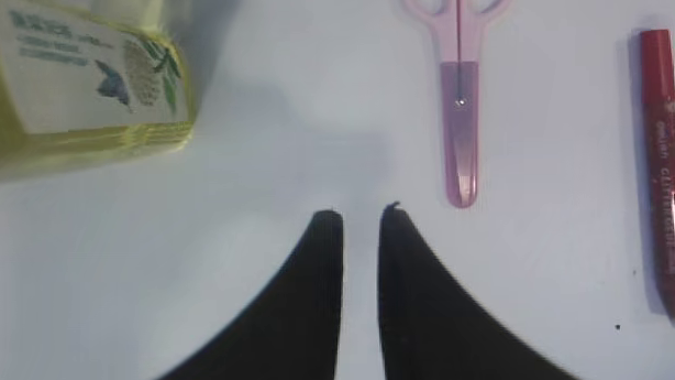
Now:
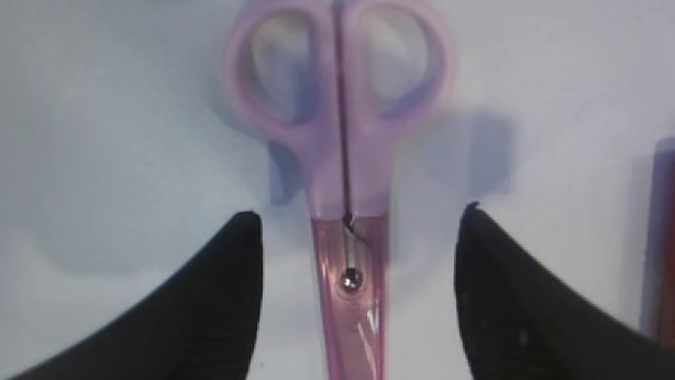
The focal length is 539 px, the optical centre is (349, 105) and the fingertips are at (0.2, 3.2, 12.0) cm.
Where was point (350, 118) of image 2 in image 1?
[462, 10]
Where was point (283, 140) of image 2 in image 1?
[428, 21]
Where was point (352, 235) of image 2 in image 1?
[460, 72]
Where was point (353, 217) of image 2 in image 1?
[461, 61]
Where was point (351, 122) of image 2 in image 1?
[462, 13]
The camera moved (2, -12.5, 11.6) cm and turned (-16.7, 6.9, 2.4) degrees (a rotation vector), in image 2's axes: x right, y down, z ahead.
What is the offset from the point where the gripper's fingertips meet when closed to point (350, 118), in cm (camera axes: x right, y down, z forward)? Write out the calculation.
Match in image 1: (462, 10)
Lens distortion: small
Corrected for the turn = (462, 10) rotated by (16.7, -6.9, -2.4) degrees = (395, -166)
Parallax in y = -166 − 118 = -284 px
Pixels from centre = -166 − 105 = -271 px
Depth = (focal length × move down − pixels from centre × move ahead) / parallax = (539 × (-12.5) − (-271) × 11.6) / (-284) = (-6737.5 − (-3143.6)) / (-284) = -3593.9 / (-284) = 12.7 cm
Right of the camera = (x − centre x) × depth / focal length = (350 − 349) × 12.7 / 539 = 0.0 cm
Down from the camera = (y − centre y) × depth / focal length = (118 − 105) × 12.7 / 539 = 0.3 cm
From the fingertips = (right, down, depth) − fingertips = (0.0, 0.3, 12.7) − (0.2, 3.2, 12.0) = (-0.2, -2.9, 0.7) cm
Would closing now pinch that exact spot? no
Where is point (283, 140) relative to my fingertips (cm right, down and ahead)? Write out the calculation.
Match in image 1: (428, 21)
Lens distortion: small
Corrected for the turn = (428, 21) rotated by (16.7, -6.9, -2.4) degrees = (359, -153)
Parallax in y = -153 − 140 = -293 px
Pixels from centre = -153 − 105 = -258 px
Depth = (focal length × move down − pixels from centre × move ahead) / parallax = (539 × (-12.5) − (-258) × 11.6) / (-293) = (-6737.5 − (-2992.8)) / (-293) = -3744.7 / (-293) = 12.8 cm
Right of the camera = (x − centre x) × depth / focal length = (283 − 349) × 12.8 / 539 = -1.6 cm
Down from the camera = (y − centre y) × depth / focal length = (140 − 105) × 12.8 / 539 = 0.8 cm
From the fingertips = (right, down, depth) − fingertips = (-1.6, 0.8, 12.8) − (0.2, 3.2, 12.0) = (-1.8, -2.4, 0.8) cm
Would closing now pinch that exact spot? no
